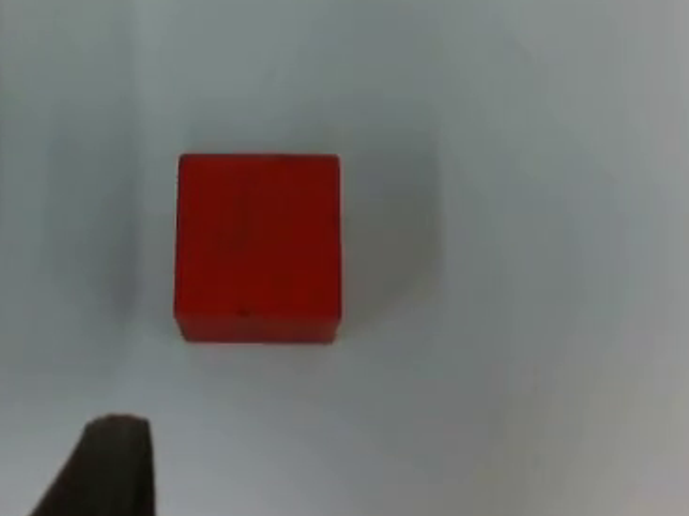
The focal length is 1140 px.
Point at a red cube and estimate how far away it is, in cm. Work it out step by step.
Location: (258, 244)
Opposite edges: (175, 248), (340, 248)
Size in pixels = 340 - 175 = 165 px
Real size ~ 4.8 cm
Distance = focal length * real size / size in pixels = 1140 * 4.8 / 165 = 33.2 cm
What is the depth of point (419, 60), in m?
0.403
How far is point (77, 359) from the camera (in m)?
0.377
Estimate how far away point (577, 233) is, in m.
0.380
